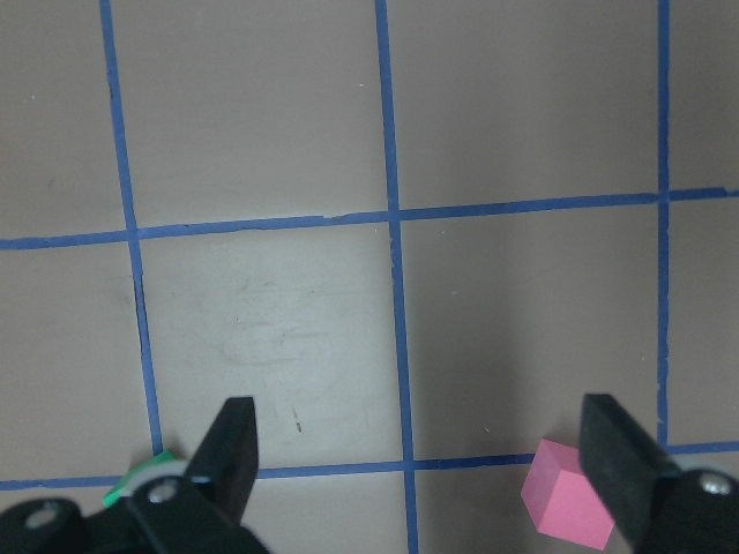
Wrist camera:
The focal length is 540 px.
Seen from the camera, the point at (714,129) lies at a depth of 469 millimeters.
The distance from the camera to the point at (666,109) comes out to 467 millimeters.
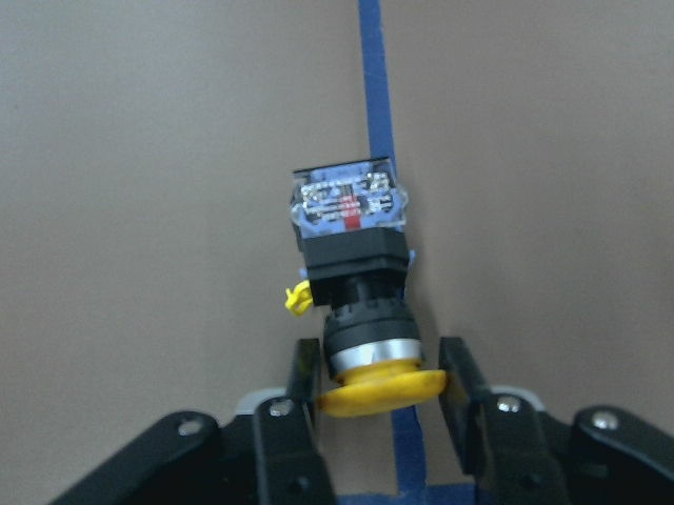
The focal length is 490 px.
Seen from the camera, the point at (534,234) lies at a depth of 184 millimeters.
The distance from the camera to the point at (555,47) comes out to 212 millimeters.
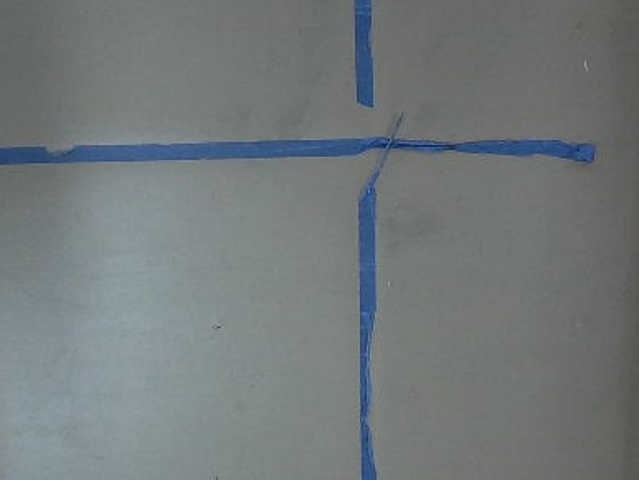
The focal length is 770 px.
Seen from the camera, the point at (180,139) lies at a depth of 453 millimeters.
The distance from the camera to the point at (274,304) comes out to 468 millimeters.
